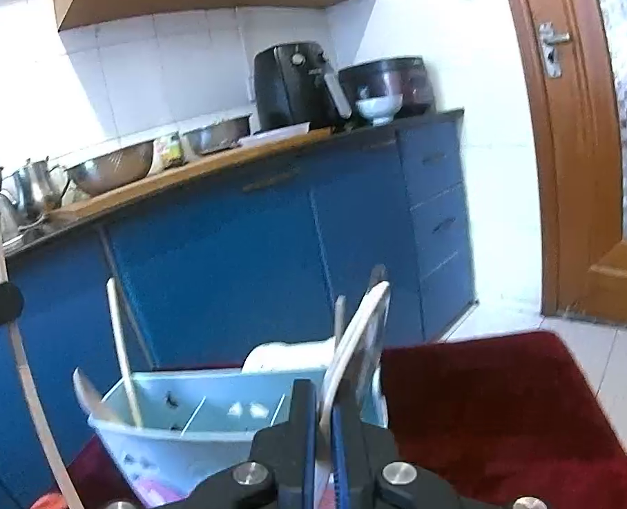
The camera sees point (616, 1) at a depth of 86.8cm.
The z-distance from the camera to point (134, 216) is 69.4cm.
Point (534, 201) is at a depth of 135.1cm.
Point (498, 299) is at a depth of 159.2cm.
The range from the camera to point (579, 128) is 113.2cm.
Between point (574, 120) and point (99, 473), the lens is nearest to point (99, 473).
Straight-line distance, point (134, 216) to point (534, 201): 128.2cm.
